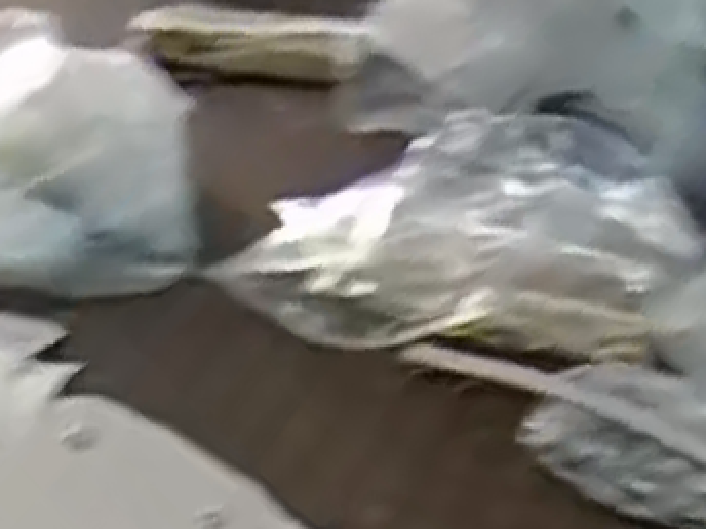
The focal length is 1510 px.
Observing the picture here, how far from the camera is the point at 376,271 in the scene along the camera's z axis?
0.98m

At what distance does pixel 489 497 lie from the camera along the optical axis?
0.83 metres

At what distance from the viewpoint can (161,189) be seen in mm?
1061

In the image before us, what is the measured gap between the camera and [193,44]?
52.20 inches

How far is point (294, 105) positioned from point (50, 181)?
27.0cm

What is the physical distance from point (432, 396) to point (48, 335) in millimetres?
245

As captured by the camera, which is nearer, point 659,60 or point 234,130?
point 659,60

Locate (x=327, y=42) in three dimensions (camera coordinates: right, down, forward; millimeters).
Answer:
(-21, -182, 1247)

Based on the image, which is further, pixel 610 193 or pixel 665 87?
pixel 665 87

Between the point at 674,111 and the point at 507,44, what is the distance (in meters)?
0.20

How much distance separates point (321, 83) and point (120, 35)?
0.953 ft

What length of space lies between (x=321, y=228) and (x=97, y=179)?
0.561 feet

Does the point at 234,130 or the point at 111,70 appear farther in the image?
the point at 234,130

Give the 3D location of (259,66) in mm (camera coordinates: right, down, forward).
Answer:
(-78, -165, 1263)

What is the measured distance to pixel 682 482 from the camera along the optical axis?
2.653 feet

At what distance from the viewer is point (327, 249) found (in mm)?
981

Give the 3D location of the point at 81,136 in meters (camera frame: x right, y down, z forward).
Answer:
(-0.187, -0.088, 1.037)

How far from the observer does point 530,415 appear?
868 mm

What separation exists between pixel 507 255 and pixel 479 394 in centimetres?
9.0

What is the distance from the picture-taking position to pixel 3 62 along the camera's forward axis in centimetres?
105.7

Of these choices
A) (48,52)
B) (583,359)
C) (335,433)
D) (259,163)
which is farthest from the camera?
(259,163)

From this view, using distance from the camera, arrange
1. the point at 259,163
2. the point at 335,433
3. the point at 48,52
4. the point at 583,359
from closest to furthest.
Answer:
the point at 335,433, the point at 583,359, the point at 48,52, the point at 259,163

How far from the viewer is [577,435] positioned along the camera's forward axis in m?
0.84
